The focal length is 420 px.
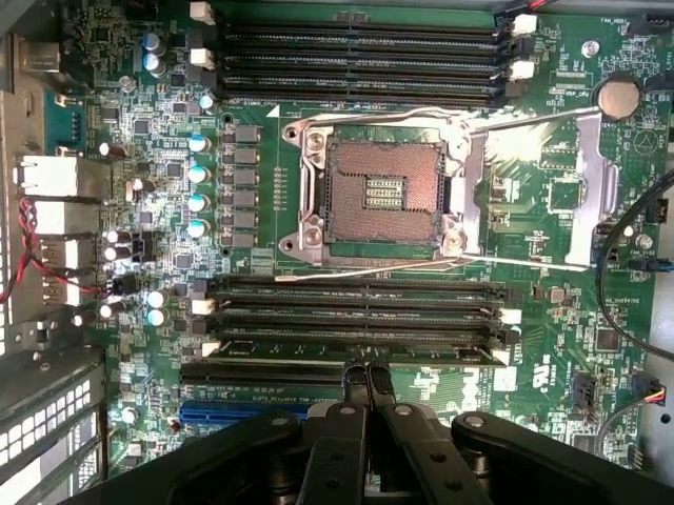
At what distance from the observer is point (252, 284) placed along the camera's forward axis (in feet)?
0.681

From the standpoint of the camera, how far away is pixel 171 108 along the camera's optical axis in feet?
0.672

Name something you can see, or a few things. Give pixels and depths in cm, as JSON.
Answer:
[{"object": "green motherboard", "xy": [548, 200], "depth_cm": 20.9}]

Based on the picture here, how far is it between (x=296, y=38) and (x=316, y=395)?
181mm

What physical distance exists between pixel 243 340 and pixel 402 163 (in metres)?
0.118

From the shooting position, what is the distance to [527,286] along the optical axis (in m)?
0.213

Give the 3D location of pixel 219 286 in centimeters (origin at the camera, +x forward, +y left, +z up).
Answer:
(20.0, 5.6, -1.4)

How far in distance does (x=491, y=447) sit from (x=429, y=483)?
0.090 ft

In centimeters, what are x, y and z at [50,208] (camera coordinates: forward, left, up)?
(18.1, 12.7, 2.1)

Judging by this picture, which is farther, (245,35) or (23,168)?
(245,35)

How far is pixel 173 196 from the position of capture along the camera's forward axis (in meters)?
0.208

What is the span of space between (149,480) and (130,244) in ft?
0.521

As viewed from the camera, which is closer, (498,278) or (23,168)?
(23,168)

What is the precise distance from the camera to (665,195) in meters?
0.207

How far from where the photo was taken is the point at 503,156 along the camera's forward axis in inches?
8.14

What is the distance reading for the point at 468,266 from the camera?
21.1cm

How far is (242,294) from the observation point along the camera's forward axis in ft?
0.691
